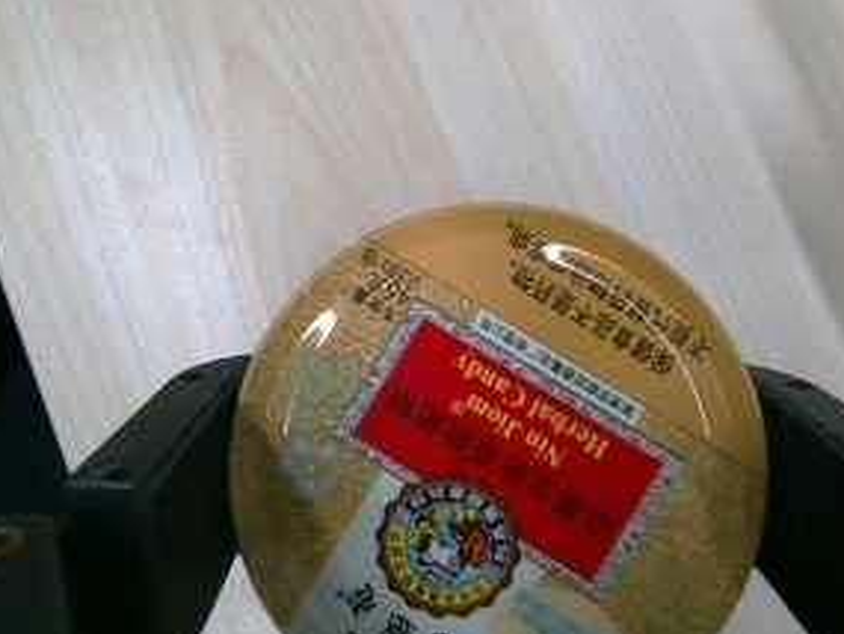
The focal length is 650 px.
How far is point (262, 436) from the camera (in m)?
0.081
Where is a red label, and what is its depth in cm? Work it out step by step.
Pixel: (460, 419)
Edge pixels: (388, 375), (627, 523)
Size in pixels = √((627 − 388)² + (523 − 375)²) = 281 px
Actual size ≈ 3.4 cm
Distance from the camera = focal length × actual size / size in pixels = 650 × 3.4 / 281 = 7.9 cm
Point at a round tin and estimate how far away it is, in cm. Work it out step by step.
Pixel: (496, 472)
Edge pixels: (232, 451), (762, 451)
Size in pixels = 762 − 232 = 530 px
Actual size ≈ 6.6 cm
Distance from the camera = focal length × actual size / size in pixels = 650 × 6.6 / 530 = 8.1 cm
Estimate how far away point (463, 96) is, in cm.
14.5
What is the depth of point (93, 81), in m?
0.148
